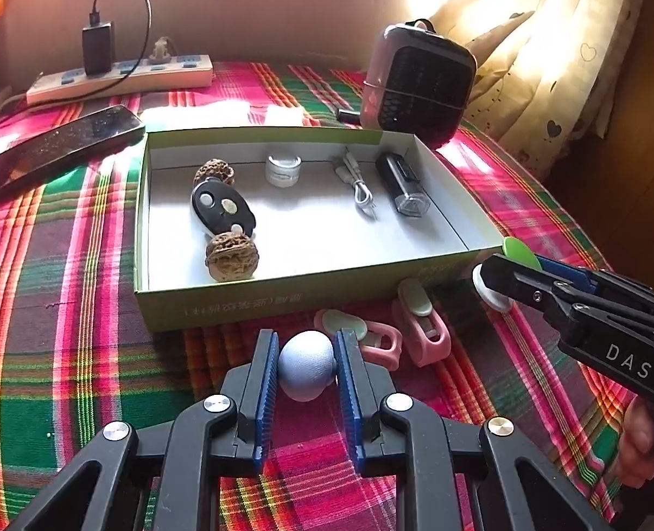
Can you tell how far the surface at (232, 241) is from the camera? 16.9 cm
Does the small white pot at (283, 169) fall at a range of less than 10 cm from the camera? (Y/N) N
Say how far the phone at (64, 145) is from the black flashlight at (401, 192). 29.4 cm
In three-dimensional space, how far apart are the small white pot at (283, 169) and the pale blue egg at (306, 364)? 16.8 cm
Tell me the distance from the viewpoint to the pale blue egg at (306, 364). 10.6 cm
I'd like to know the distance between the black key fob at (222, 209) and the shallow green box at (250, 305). 6.6 cm
